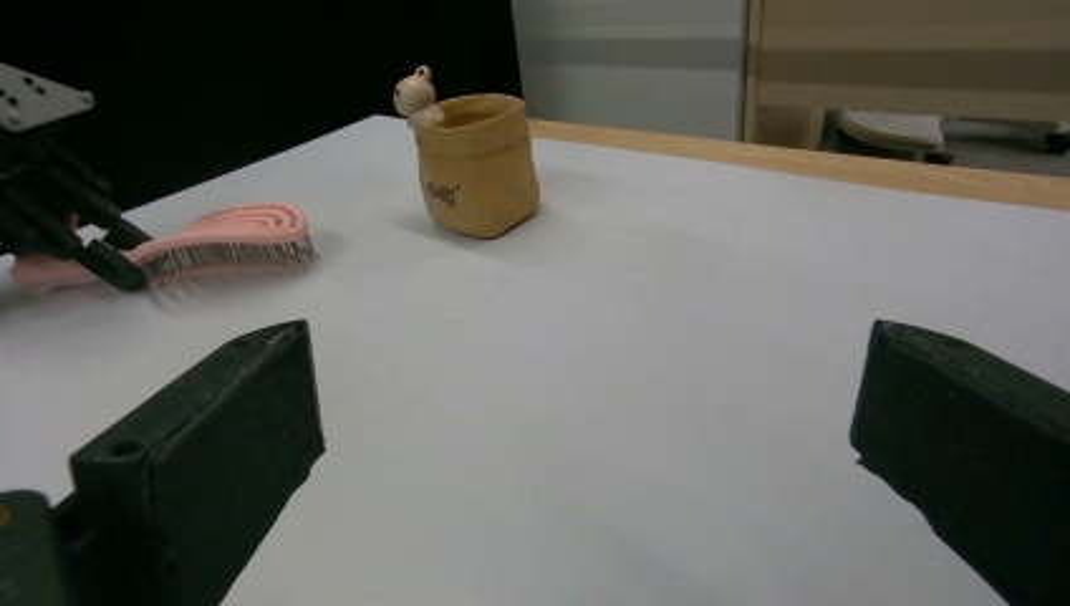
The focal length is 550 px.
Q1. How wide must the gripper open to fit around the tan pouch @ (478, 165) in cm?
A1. 7.5

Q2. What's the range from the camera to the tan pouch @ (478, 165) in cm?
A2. 34.0

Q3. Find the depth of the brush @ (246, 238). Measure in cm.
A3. 35.9

